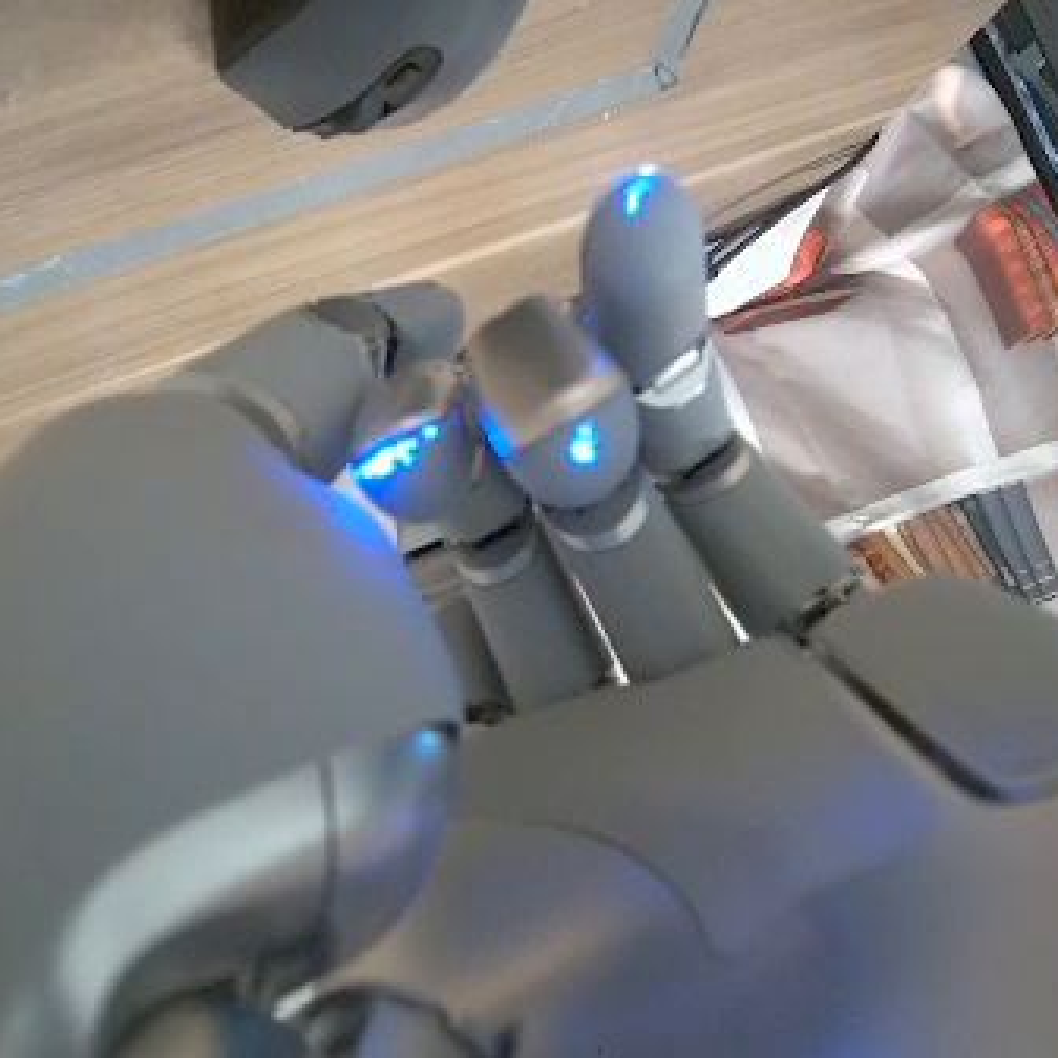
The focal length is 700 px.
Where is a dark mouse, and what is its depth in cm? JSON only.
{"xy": [366, 7], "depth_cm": 15.3}
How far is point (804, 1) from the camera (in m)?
0.279
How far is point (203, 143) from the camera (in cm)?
22.0
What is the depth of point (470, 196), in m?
0.315
